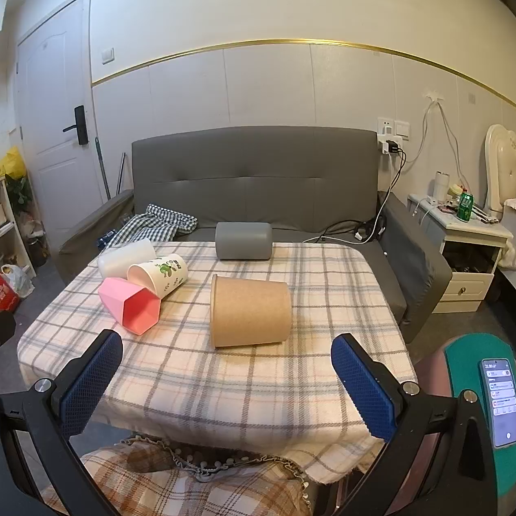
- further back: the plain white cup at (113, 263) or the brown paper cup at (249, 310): The plain white cup
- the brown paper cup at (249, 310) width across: 88 mm
